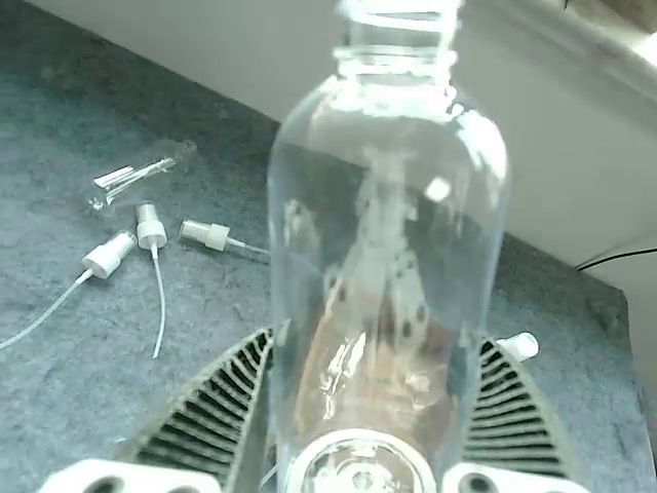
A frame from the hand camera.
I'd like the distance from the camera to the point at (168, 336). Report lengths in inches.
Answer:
15.0 inches
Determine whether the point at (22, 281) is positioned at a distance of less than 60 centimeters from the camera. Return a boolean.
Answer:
true
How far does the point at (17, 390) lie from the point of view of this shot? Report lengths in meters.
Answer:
0.318 meters
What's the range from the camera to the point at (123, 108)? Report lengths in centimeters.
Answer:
48.6 centimeters
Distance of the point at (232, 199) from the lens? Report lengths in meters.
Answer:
0.479 meters
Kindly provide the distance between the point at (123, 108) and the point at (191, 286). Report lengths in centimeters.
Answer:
21.6 centimeters
